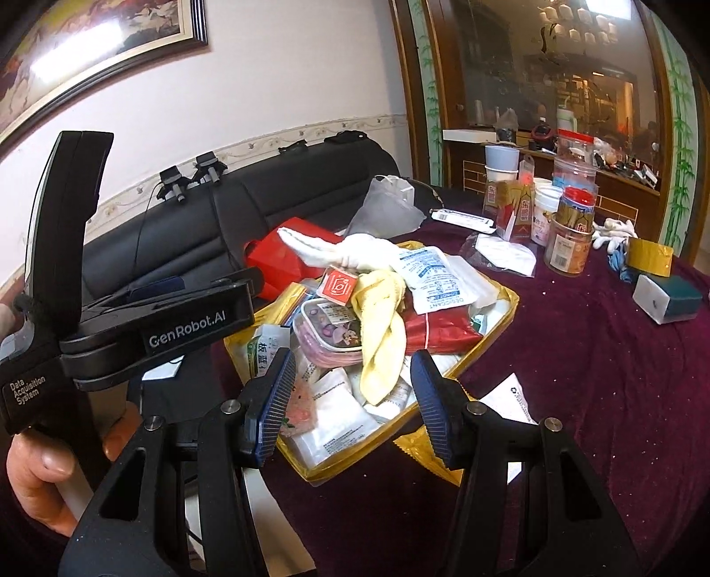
Along the viewing direction, how far away is the white paper seen at (510, 399)? Answer in centimetres. Tell me briefly. Answer: Depth: 19.5 cm.
In this picture, how far from the camera is the surface at (518, 256)? Answer in centimetres. Tell me briefly. Answer: The surface at (518, 256) sits about 39.9 cm away.
Say how far the white paper seen at (510, 399) is from the pink-rimmed box seen at (331, 333). Answer in centimetres. Tell me briefly. Answer: approx 17.0 cm
Give the 3D distance separating the yellow cloth seen at (382, 327) and the white cloth seen at (337, 249). Answer in centimetres. Tell me briefly. Answer: Estimated: 11.5 cm.
